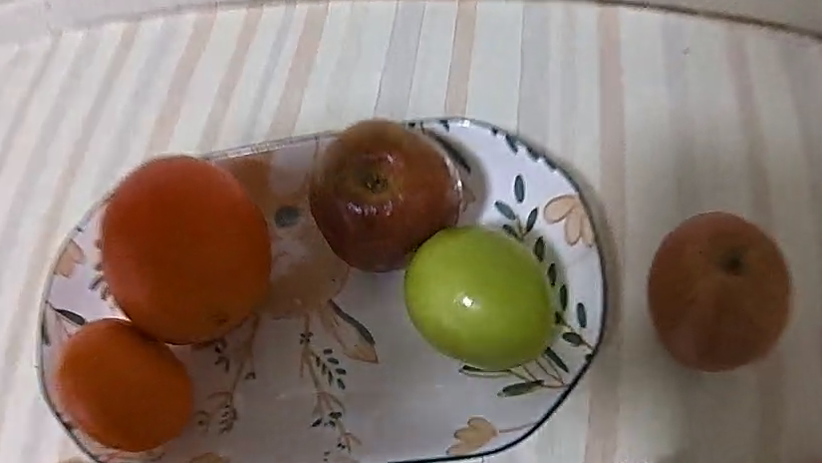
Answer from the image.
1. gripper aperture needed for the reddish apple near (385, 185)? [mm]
60mm.
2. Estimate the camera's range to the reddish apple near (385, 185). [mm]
240mm.
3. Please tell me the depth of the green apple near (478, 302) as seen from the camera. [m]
0.225m.
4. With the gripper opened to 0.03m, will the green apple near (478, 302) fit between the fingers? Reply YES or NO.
NO.
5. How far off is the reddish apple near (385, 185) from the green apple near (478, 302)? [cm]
6.0cm.
